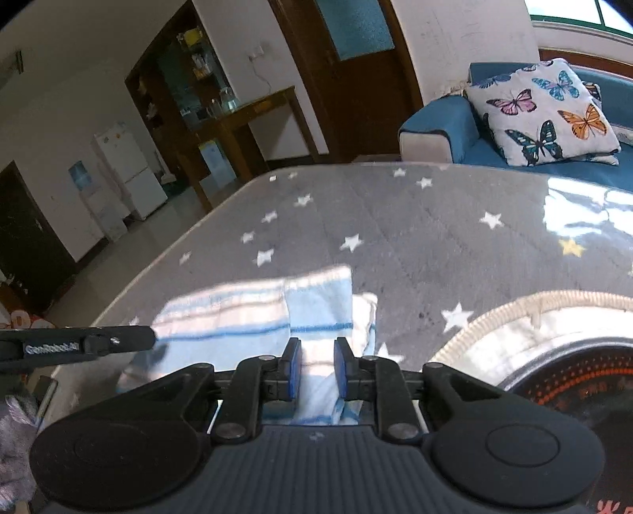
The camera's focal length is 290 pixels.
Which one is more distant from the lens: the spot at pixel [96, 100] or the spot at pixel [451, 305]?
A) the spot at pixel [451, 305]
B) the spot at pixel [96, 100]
B
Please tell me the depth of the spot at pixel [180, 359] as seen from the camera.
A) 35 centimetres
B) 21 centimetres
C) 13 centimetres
B
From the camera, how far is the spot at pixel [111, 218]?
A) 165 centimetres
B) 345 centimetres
B
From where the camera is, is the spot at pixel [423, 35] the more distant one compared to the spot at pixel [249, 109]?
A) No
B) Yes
A
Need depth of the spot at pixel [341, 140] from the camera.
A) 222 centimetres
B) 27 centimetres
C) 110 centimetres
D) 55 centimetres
A
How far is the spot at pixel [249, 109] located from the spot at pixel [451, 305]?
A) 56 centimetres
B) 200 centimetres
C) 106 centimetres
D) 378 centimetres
B
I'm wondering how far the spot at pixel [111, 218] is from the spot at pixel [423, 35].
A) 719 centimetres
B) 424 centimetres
B
